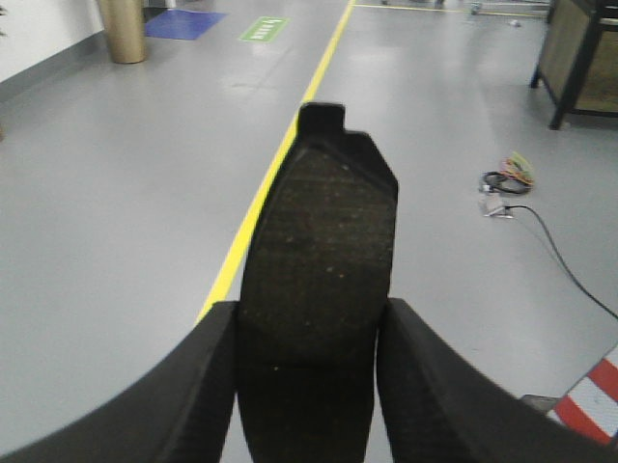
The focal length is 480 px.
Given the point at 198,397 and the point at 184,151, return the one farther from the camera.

My answer is the point at 184,151.

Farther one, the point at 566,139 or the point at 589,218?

Looks like the point at 566,139.

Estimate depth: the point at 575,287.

Roughly 1.59 m from the viewpoint.

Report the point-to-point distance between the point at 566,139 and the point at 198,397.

Looks like 2.75 m.

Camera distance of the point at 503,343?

About 1.40 m.

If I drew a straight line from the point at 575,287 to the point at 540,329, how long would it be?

Roughly 0.26 m.

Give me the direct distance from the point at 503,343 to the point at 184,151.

~1.60 m

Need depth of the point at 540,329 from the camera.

1.44 m or so.

